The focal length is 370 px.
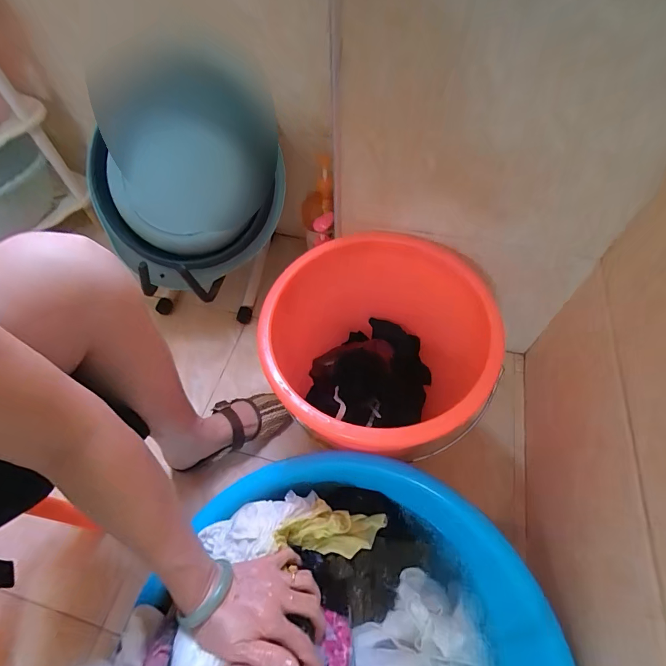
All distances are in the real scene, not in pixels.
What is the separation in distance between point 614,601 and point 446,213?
512mm

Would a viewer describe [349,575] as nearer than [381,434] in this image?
No

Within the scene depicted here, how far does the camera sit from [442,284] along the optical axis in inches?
21.78

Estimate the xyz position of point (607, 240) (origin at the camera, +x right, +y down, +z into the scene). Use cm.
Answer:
(39.2, -13.1, 52.8)

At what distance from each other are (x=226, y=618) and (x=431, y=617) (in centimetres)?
26.3

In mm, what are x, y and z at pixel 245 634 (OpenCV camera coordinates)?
(-86, 296, 363)

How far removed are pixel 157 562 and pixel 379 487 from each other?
305 millimetres

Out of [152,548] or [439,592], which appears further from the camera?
[439,592]

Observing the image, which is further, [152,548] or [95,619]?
[95,619]

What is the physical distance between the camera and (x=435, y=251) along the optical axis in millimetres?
545

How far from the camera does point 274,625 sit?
0.377 m

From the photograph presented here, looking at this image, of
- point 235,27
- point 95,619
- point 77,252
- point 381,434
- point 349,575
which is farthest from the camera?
point 235,27

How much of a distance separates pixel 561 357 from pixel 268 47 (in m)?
0.762

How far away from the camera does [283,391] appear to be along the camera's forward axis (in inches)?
17.21

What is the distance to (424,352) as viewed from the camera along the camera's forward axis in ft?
2.267

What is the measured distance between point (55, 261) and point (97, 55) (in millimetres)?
637

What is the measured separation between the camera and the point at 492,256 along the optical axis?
61.1 cm

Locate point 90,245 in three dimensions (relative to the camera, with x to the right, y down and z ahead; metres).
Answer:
(-0.225, -0.082, 0.345)

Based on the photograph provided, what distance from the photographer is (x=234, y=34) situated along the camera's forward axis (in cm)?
71.8

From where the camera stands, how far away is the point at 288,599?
403 mm

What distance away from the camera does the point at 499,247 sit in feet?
1.940

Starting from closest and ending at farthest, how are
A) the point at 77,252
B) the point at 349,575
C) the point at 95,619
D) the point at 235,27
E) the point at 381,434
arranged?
the point at 77,252 < the point at 381,434 < the point at 349,575 < the point at 95,619 < the point at 235,27

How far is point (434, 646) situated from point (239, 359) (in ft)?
1.942
